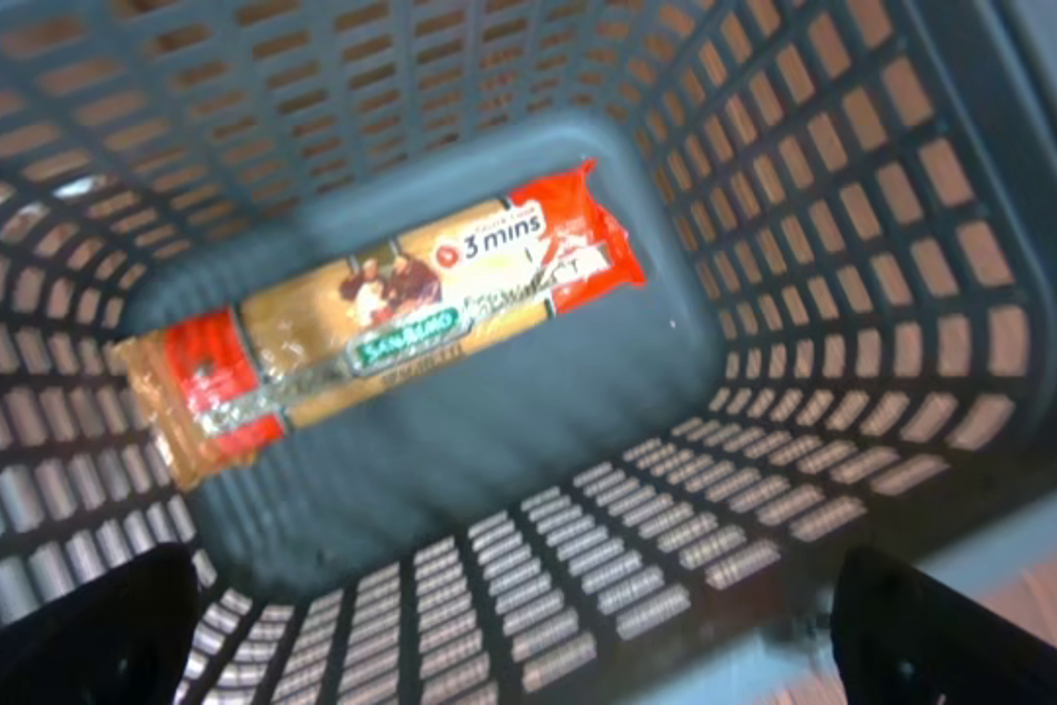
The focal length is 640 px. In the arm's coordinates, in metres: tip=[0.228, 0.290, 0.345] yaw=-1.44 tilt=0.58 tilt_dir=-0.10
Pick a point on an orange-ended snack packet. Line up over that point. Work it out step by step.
Orange-ended snack packet: pixel (257, 369)
Spot straight below the gripper: (431, 457)
Offset right in the picture ≈ -0.106 m
Offset up in the picture ≈ 0.053 m
Picture right, in the arm's axes = (cos(yaw), sin(yaw)) = (cos(-1.44), sin(-1.44)) = (0.130, -0.991)
Picture up, in the arm's axes = (-sin(yaw), cos(yaw)) = (0.991, 0.130)
Move = offset right * picture right + offset up * picture up = -0.106 * (0.130, -0.991) + 0.053 * (0.991, 0.130) = (0.039, 0.112) m
New position = tip + move = (0.228, 0.290) + (0.039, 0.112) = (0.267, 0.402) m
Distance to move = sqrt(0.039^2 + 0.112^2) = 0.119 m
Already lined up (within 0.02 m)? 0.119 >= 0.02, so no
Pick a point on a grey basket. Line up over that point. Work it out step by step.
Grey basket: pixel (592, 506)
Spot straight below the gripper: (431, 457)
Offset right in the picture ≈ 0.086 m
Offset up in the picture ≈ -0.022 m
Picture right, in the arm's axes = (cos(yaw), sin(yaw)) = (cos(-1.44), sin(-1.44)) = (0.130, -0.991)
Picture up, in the arm's axes = (-sin(yaw), cos(yaw)) = (0.991, 0.130)
Move = offset right * picture right + offset up * picture up = 0.086 * (0.130, -0.991) + (-0.022) * (0.991, 0.130) = (-0.011, -0.088) m
New position = tip + move = (0.228, 0.290) + (-0.011, -0.088) = (0.217, 0.202) m
Distance to move = sqrt((-0.011)^2 + (-0.088)^2) = 0.089 m
Already lined up (within 0.02 m)? 0.089 >= 0.02, so no
